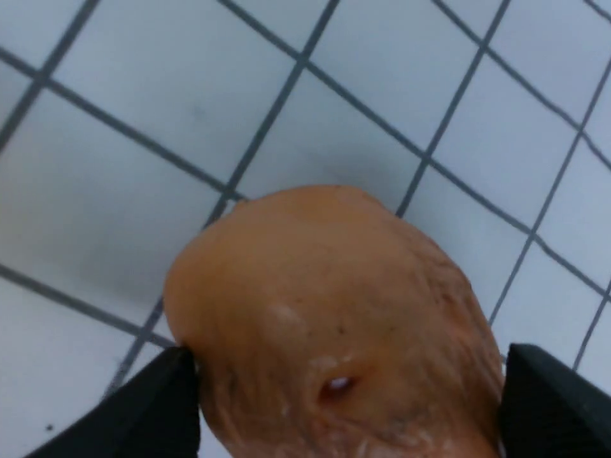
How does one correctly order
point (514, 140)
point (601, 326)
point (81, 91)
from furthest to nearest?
point (601, 326) → point (514, 140) → point (81, 91)

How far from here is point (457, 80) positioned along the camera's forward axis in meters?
0.188

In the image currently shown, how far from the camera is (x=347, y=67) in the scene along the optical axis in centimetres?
17.2

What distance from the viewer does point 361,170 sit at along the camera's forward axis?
17.6 centimetres

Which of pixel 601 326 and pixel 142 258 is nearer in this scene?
pixel 142 258

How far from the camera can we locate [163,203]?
0.153 metres

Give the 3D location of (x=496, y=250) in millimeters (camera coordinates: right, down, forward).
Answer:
(67, 7, 200)

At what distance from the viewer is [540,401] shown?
0.316 feet

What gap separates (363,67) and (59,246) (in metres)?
0.099

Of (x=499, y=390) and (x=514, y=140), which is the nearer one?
(x=499, y=390)

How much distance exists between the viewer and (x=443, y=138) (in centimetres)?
18.8

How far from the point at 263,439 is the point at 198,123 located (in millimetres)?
86

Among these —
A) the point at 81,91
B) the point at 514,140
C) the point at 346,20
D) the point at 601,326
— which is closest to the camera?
the point at 81,91

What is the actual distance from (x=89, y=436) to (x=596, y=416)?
0.073 m

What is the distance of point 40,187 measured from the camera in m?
0.141

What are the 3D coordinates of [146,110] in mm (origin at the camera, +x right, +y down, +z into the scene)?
(-41, -30, 150)

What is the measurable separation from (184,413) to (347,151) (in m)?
0.094

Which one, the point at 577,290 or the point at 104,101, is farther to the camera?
the point at 577,290

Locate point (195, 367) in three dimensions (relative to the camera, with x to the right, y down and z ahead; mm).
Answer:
(-22, 28, 115)

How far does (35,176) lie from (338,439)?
0.094m

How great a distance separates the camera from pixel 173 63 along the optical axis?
0.152 metres

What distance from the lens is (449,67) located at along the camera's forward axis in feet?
0.612

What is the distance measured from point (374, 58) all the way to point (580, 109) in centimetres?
8.9
